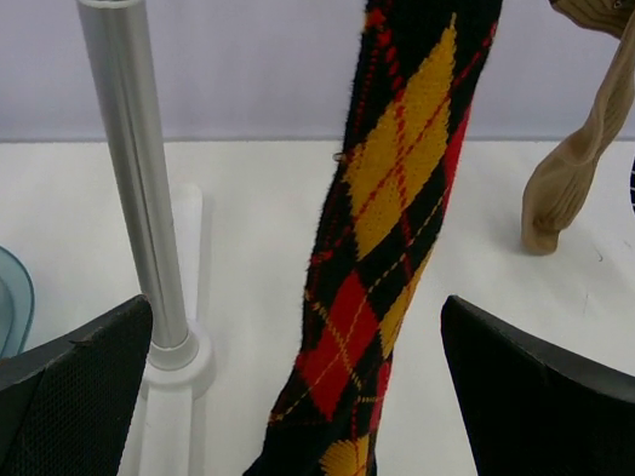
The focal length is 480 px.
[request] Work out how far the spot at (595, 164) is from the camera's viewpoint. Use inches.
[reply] 14.3 inches
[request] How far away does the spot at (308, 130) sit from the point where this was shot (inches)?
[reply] 23.1 inches
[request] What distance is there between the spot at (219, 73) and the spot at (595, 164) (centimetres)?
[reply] 38.0 centimetres
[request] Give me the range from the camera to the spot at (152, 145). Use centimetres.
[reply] 20.4 centimetres
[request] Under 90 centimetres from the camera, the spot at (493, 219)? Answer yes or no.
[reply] yes
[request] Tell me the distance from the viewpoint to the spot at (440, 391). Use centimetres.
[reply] 34.5 centimetres
